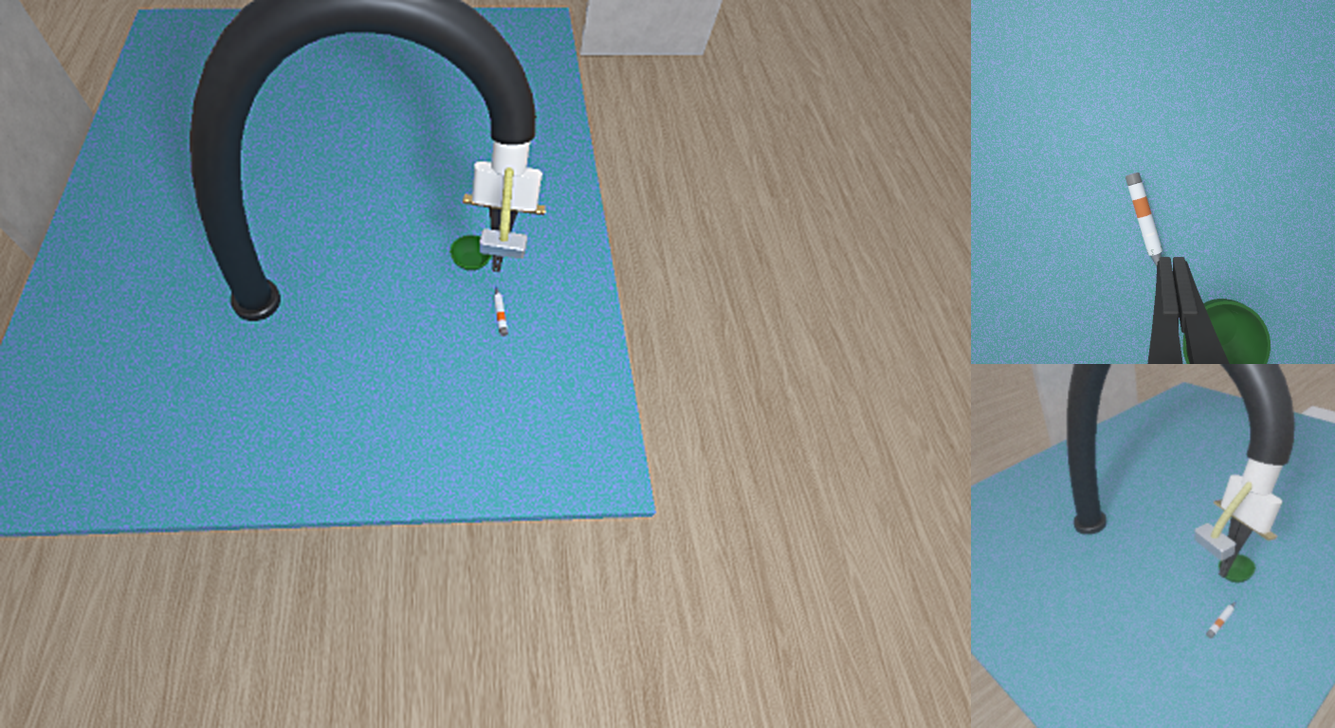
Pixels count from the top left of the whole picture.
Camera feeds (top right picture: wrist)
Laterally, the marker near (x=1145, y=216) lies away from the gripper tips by 15mm left.
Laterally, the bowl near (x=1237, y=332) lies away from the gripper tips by 85mm right.
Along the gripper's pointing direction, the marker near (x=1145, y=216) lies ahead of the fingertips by 110mm.
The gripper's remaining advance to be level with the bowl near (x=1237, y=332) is 83mm.
